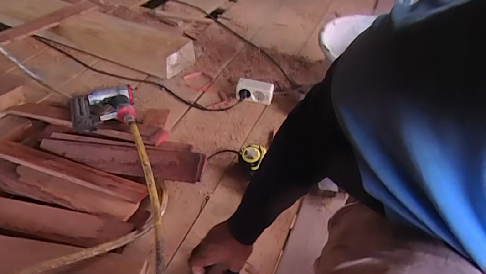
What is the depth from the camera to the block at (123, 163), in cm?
78.9
